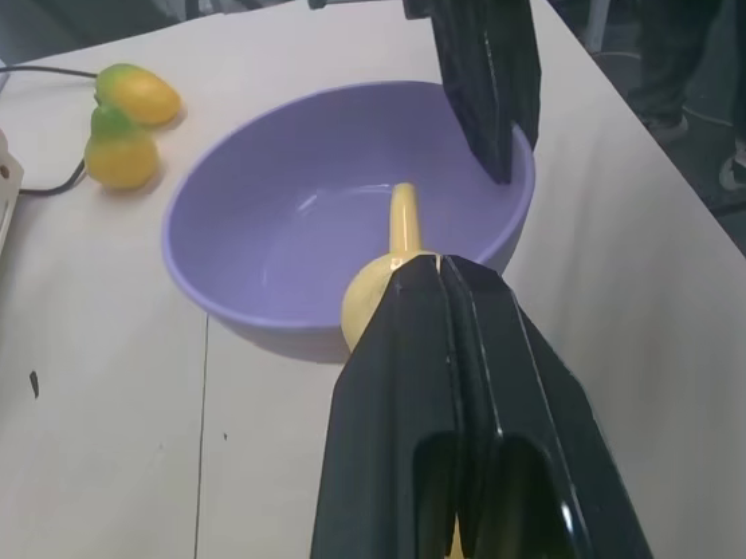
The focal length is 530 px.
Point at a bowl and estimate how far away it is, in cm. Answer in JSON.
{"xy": [275, 220], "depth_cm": 23.1}
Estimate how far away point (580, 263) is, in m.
0.345
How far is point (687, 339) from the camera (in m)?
0.297
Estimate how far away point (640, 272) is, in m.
0.331
